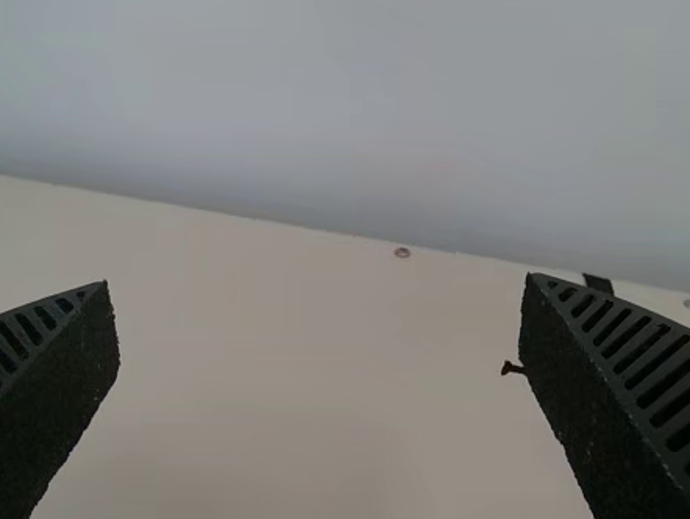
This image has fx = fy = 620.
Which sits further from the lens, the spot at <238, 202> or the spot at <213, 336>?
the spot at <238, 202>
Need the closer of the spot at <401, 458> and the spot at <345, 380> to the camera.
the spot at <401, 458>
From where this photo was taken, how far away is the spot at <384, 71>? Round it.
56 centimeters
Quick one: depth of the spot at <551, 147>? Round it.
56 centimeters
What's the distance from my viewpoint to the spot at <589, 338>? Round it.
10 centimeters
